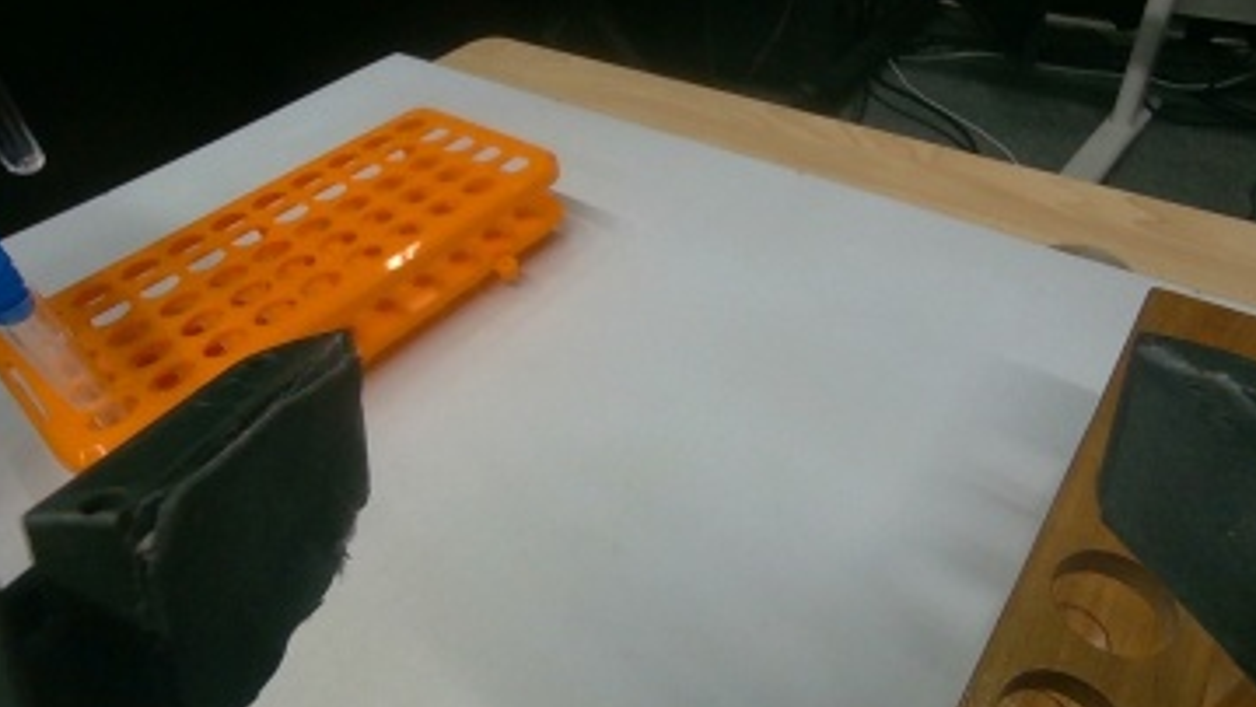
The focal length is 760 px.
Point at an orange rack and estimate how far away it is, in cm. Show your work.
Position in the image: (351, 246)
Opposite edges: (32, 421), (548, 155)
Size in the image = √((548 − 32)² + (421 − 155)²) = 581 px
True size ≈ 24.2 cm
Distance from the camera = focal length × true size ÷ size in the image = 760 × 24.2 ÷ 581 = 31.7 cm
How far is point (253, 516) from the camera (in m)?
0.066
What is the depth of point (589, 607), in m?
0.254
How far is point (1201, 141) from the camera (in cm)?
150.5
